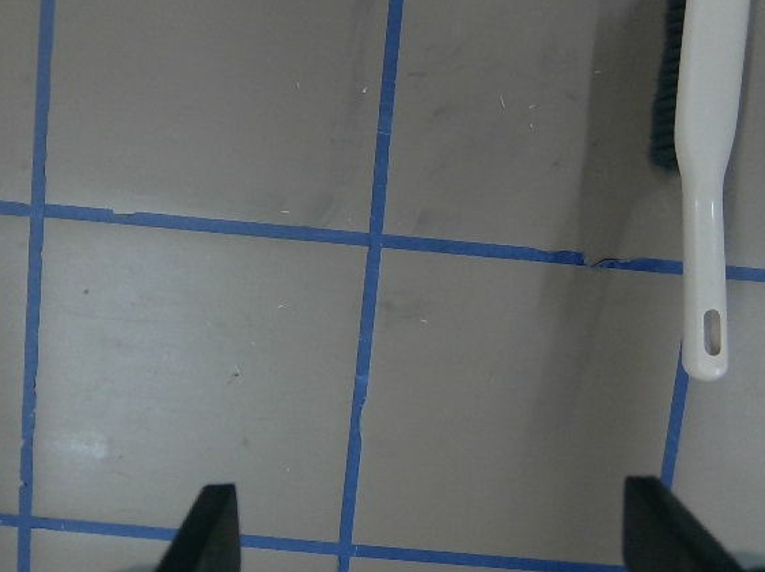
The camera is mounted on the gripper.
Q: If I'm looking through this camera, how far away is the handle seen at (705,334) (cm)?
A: 37.8 centimeters.
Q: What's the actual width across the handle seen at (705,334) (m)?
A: 0.024 meters.
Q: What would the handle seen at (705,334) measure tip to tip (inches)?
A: 4.8 inches.
